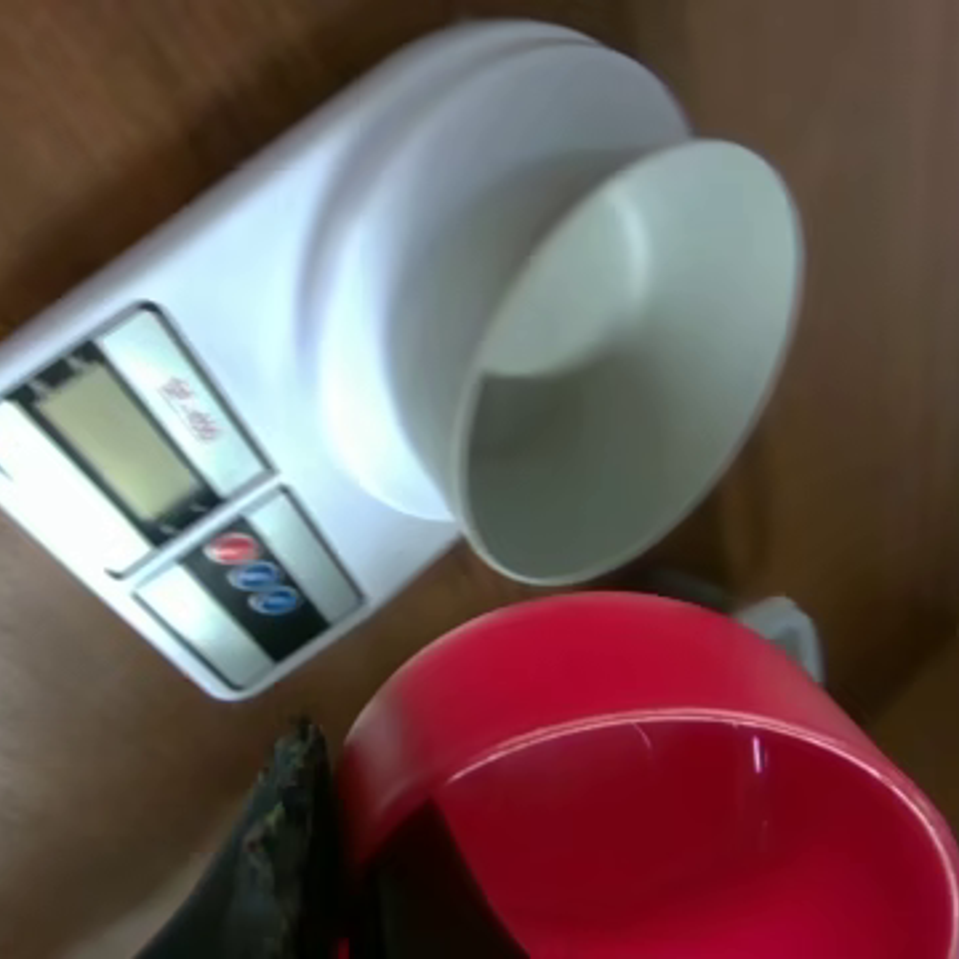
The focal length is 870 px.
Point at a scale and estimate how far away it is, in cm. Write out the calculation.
Pixel: (179, 427)
Edge pixels: (65, 563), (683, 118)
Size in the image = √((683 − 65)² + (563 − 118)²) = 762 px
Real size ≈ 21.5 cm
Depth = focal length × real size / size in the image = 870 × 21.5 / 762 = 24.5 cm
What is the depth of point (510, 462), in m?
0.27
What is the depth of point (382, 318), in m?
0.23
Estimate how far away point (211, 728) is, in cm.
32.3
